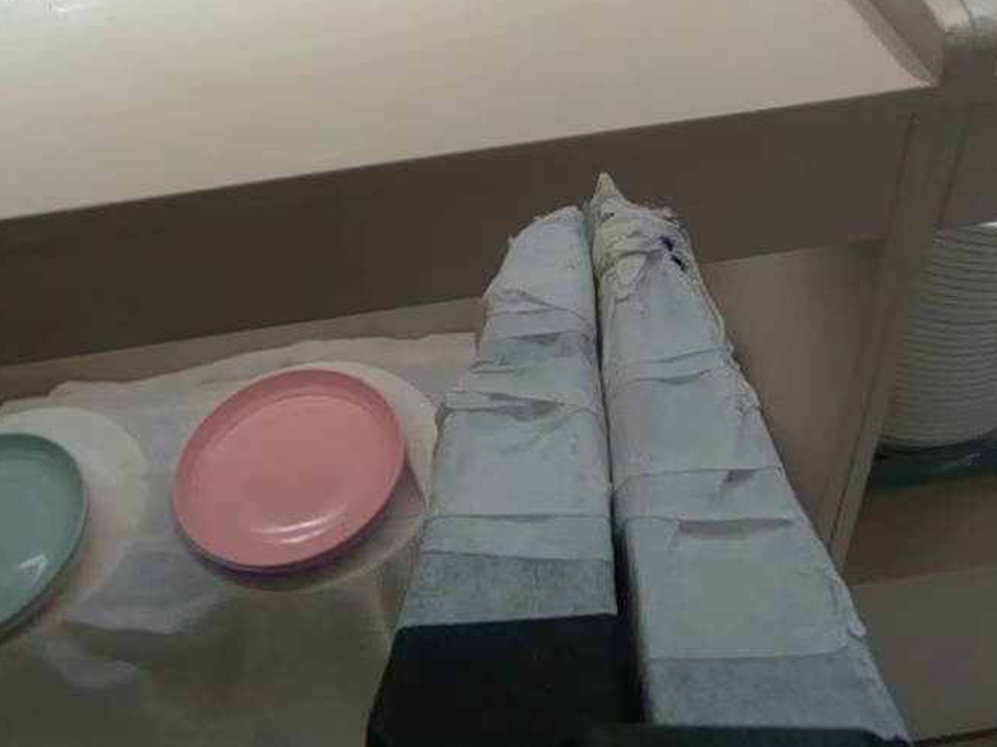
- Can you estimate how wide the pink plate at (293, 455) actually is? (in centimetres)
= 19.0
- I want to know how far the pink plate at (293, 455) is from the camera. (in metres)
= 0.821
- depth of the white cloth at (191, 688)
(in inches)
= 29.7
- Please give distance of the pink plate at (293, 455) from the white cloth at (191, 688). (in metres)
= 0.194
